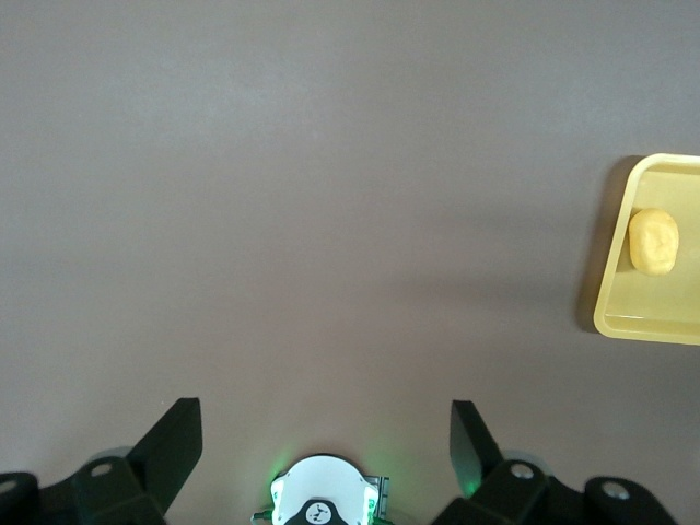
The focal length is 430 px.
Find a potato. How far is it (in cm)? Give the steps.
Pixel: (654, 237)
Opposite edges: (654, 209), (654, 275)
Span in pixels = 275 - 209 = 66 px
Actual span ≈ 8.8 cm
Distance from the camera = focal length * actual span / span in pixels = 430 * 8.8 / 66 = 57.3 cm
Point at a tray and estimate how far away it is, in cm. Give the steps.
Pixel: (642, 306)
Opposite edges: (646, 158), (646, 339)
Span in pixels = 339 - 158 = 181 px
Actual span ≈ 25.8 cm
Distance from the camera = focal length * actual span / span in pixels = 430 * 25.8 / 181 = 61.3 cm
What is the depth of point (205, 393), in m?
0.684
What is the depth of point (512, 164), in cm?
56.6
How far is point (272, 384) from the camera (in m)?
0.673
